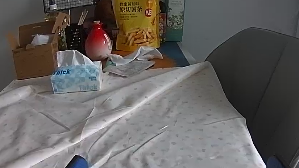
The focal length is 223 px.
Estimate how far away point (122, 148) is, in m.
0.387
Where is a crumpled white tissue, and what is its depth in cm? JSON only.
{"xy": [141, 53], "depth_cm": 80.5}
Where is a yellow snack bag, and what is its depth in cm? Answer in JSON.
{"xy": [137, 16], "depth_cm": 88.0}
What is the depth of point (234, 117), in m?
0.494
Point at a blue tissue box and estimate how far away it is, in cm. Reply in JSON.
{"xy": [77, 78], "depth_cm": 55.1}
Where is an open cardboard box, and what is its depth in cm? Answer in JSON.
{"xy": [35, 53], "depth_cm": 62.7}
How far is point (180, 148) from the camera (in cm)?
39.4
